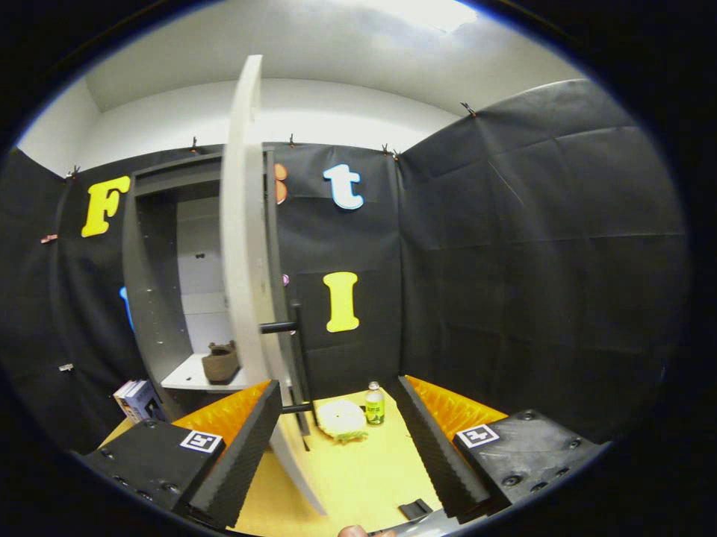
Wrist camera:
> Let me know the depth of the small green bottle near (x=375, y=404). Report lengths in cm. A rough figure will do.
Depth: 63 cm.
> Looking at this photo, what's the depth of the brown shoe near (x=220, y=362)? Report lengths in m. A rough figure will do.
Roughly 0.47 m from the viewpoint.
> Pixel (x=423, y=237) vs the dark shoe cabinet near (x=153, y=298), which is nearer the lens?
The dark shoe cabinet near (x=153, y=298) is closer to the camera.
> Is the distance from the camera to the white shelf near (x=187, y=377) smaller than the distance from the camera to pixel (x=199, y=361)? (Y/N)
Y
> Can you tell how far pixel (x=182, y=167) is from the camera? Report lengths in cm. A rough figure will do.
Pixel (x=182, y=167) sits about 41 cm away.
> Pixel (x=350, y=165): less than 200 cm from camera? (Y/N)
Y
